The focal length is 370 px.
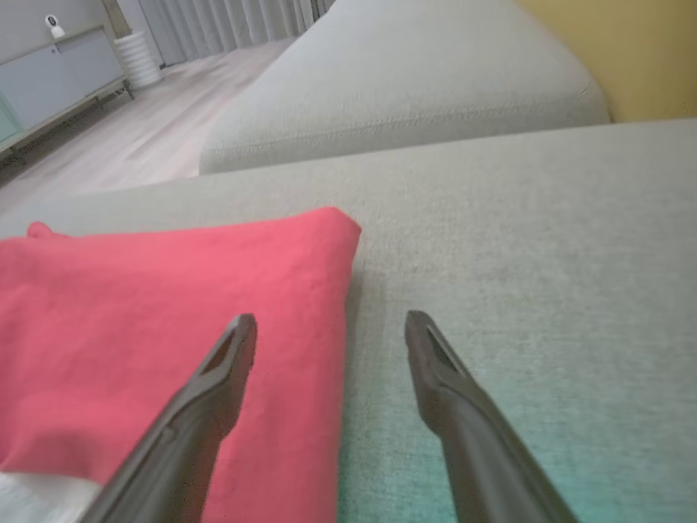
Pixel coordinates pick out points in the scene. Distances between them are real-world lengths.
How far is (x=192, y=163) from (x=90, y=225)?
1.27 meters

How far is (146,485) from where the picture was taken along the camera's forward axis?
0.182 ft

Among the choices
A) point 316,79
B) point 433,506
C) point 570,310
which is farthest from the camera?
point 316,79

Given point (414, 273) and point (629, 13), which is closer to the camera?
point (414, 273)

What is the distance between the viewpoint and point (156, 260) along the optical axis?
160mm

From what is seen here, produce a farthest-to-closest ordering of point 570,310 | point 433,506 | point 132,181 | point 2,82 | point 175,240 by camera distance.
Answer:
1. point 2,82
2. point 132,181
3. point 175,240
4. point 570,310
5. point 433,506

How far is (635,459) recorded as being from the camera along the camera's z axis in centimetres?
10.3

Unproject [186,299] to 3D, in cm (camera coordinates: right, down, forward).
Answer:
(-6.4, 1.5, 14.1)

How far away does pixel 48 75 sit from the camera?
2.06m

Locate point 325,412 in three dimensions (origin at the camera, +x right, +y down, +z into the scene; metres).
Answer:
(-0.007, 0.048, 0.114)

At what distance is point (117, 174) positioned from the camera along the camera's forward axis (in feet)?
5.08

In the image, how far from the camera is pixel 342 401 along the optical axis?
132 millimetres

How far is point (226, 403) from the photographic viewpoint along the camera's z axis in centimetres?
7.9

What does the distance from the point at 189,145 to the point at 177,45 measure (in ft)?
8.46

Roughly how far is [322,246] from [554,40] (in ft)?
2.00

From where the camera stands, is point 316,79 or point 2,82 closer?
point 316,79

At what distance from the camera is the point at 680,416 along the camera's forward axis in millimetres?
109

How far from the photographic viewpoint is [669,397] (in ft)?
0.37

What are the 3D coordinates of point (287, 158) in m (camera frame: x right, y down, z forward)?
(-0.082, -0.138, 0.507)

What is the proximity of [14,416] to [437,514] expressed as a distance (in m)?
0.15

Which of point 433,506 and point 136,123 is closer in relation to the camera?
point 433,506

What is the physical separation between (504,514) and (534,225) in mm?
160

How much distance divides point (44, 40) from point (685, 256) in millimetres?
3444
